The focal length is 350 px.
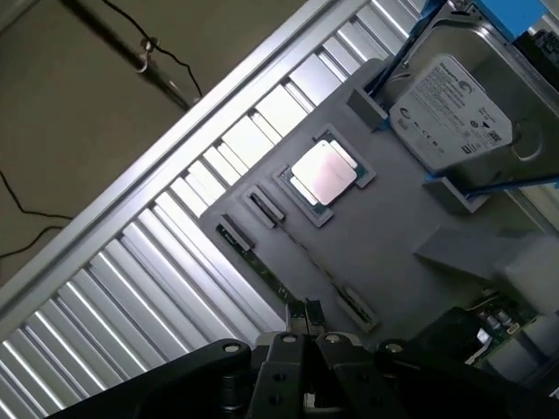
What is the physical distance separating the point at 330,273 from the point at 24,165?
130.2 centimetres

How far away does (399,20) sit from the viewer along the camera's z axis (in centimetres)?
30.5

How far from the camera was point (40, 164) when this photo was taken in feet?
3.902

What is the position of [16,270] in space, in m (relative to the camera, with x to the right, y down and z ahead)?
(-0.909, 0.211, 1.195)

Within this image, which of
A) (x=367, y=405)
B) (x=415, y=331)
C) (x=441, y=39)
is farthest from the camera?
(x=415, y=331)

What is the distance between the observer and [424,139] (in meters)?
0.254

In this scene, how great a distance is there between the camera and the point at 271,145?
0.998 ft

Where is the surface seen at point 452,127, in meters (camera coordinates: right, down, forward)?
(0.106, -0.050, 0.217)

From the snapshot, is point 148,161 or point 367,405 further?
point 148,161

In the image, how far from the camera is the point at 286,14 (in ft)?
3.672

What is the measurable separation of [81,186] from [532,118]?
1282mm

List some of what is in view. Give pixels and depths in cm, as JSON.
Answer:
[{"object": "square silver processor chip", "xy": [325, 173], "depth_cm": 28.2}, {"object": "ram", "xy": [254, 258], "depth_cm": 28.8}, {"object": "hard drive", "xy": [455, 107], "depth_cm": 20.0}]

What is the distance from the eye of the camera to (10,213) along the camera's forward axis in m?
1.195

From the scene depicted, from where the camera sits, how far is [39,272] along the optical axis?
1.012ft

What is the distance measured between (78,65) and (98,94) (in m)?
0.126

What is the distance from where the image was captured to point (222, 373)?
96 millimetres

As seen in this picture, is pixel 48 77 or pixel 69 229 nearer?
pixel 69 229

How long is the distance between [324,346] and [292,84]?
25.0 centimetres
